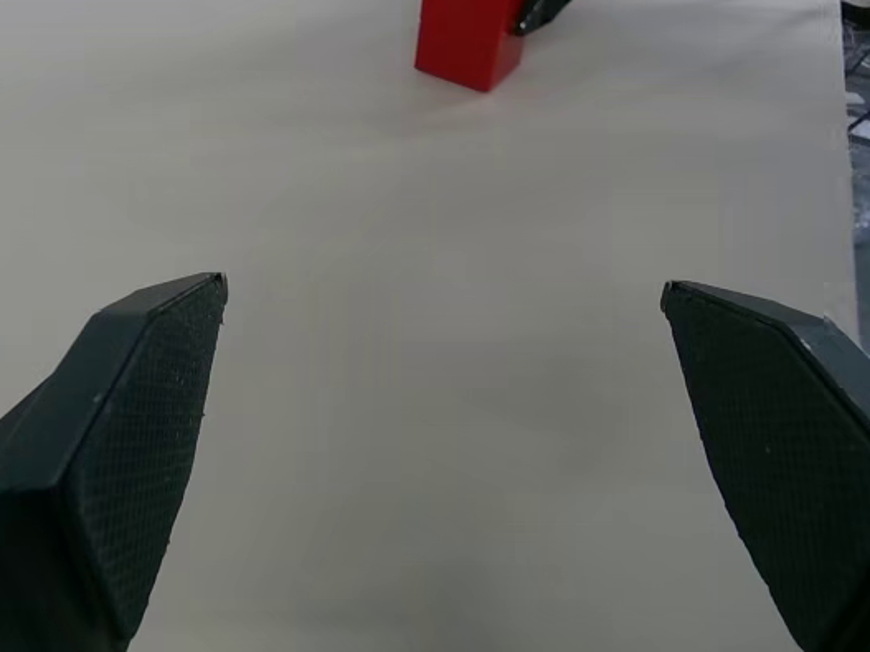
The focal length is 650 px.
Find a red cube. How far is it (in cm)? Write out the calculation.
Location: (479, 12)
Endpoints: (422, 4), (514, 22)
Size in pixels = √((514 − 422)² + (22 − 4)²) = 94 px
True size ≈ 3.7 cm
Distance = focal length × true size ÷ size in pixels = 650 × 3.7 ÷ 94 = 25.6 cm
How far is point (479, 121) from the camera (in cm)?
24.0
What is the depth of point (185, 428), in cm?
8.3
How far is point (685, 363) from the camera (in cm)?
9.7
